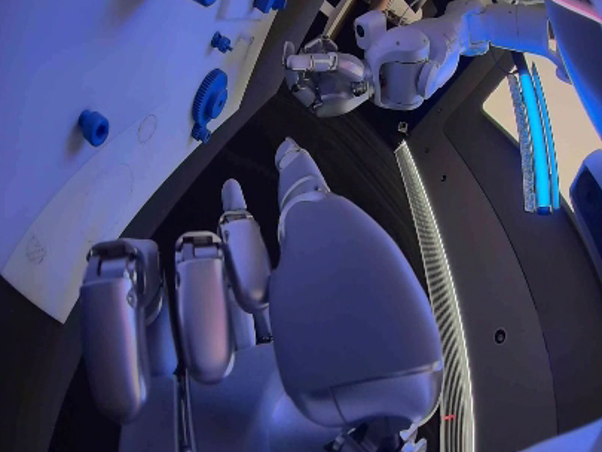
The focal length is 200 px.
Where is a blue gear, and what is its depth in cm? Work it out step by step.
Location: (211, 94)
Edges: (195, 137), (221, 71)
Span in pixels = sqrt((221 - 195)^2 + (137 - 71)^2) = 71 px
Physical span ≈ 7.3 cm
Depth = focal length * physical span / span in pixels = 200 * 7.3 / 71 = 20.6 cm
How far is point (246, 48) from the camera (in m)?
0.24
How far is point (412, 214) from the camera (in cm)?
192.3
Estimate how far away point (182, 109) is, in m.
0.18
